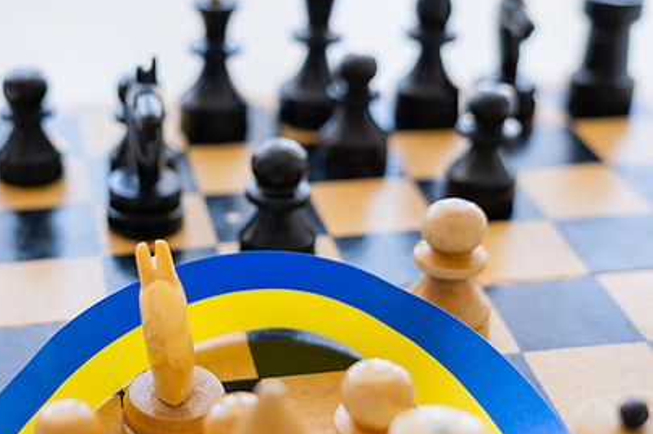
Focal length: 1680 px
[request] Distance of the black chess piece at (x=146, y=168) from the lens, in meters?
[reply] 0.532 meters
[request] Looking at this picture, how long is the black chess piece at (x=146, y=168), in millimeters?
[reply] 55 millimeters
